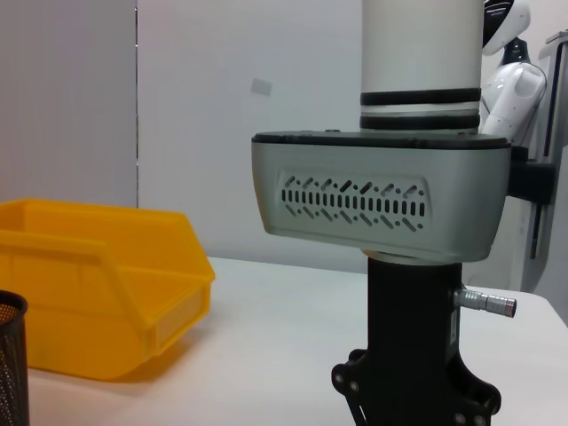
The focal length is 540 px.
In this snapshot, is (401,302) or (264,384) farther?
(264,384)

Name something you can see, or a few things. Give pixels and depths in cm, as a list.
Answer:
- yellow bin (90,284): 41.6 cm

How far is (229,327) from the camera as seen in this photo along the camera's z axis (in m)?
0.567

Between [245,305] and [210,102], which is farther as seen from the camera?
[210,102]

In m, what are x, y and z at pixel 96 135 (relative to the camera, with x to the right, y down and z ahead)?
(-0.247, -0.109, 0.738)

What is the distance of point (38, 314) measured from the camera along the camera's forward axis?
43.7 centimetres

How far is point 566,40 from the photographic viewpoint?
5.571 feet

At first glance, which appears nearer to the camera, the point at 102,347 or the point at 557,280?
the point at 102,347

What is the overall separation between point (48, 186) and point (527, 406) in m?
0.552

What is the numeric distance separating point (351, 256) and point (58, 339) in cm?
48.5

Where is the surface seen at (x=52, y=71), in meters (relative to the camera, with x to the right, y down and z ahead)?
(-0.264, -0.169, 0.639)

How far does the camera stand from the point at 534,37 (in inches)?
79.17

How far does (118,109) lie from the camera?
0.789 m

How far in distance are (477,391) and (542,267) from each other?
185.2cm

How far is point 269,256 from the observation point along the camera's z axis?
84.9cm

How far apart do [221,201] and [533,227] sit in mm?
1411

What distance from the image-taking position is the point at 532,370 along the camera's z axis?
50.1cm

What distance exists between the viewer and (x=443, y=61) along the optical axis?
0.649ft
